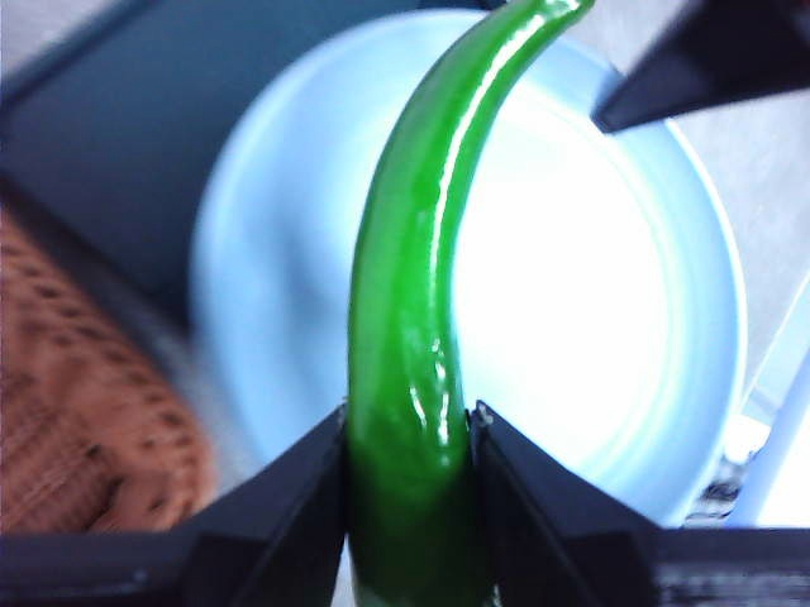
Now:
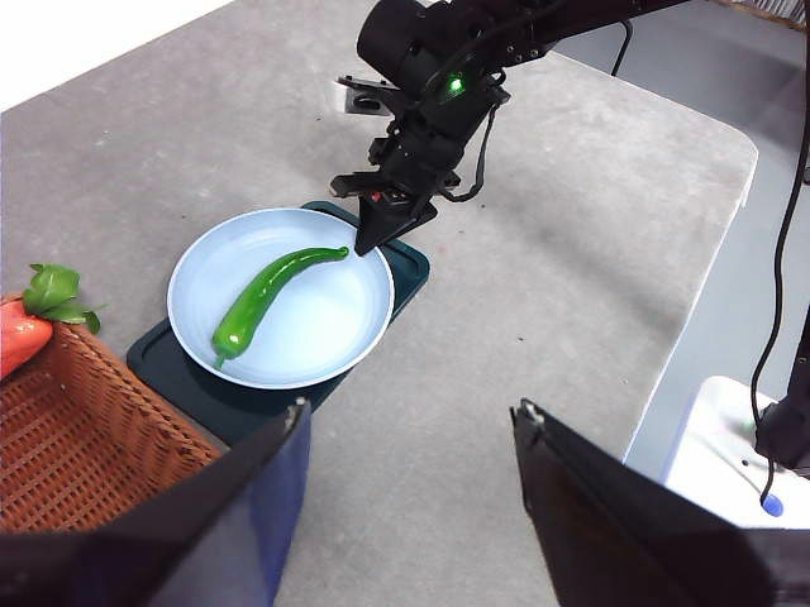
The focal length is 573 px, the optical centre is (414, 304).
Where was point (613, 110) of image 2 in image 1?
out of view
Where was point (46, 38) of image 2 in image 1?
out of view
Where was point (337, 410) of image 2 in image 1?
hidden
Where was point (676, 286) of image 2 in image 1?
out of view
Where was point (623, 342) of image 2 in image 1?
[782, 196]
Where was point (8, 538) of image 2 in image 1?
on the gripper
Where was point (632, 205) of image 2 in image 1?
out of view
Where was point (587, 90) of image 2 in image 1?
out of view
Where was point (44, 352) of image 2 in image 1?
out of view
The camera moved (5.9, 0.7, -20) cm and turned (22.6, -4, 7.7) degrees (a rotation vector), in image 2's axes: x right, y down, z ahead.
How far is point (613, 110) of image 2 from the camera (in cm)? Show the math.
In image 1: out of view, so can't triangulate
Depth by eye ≈ 80.1 cm
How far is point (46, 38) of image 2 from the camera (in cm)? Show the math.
In image 1: out of view, so can't triangulate
Depth by eye ≈ 70.2 cm
